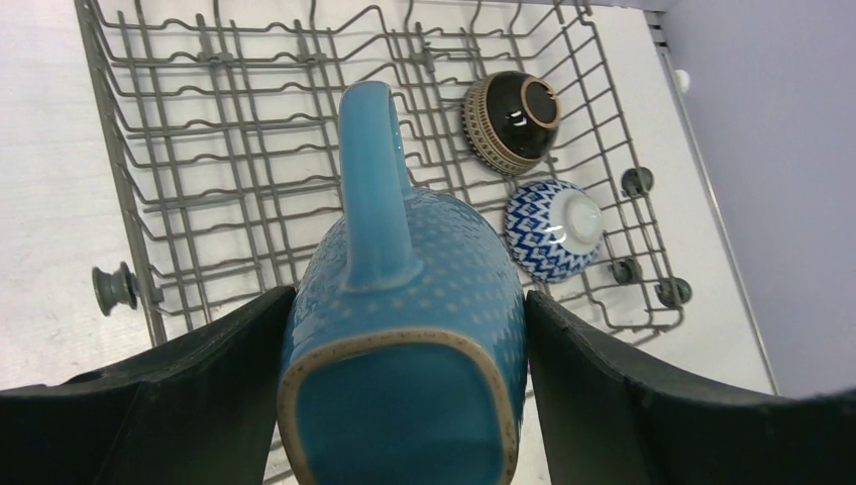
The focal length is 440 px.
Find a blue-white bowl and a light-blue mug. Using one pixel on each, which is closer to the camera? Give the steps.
Blue-white bowl: at (554, 219), depth ≈ 43.1 cm
Light-blue mug: at (402, 383), depth ≈ 9.0 cm
Comparison: 9.0 < 43.1
Closer to the camera: light-blue mug
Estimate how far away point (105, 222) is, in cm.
32.1
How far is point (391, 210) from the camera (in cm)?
10.1
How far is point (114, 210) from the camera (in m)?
0.325
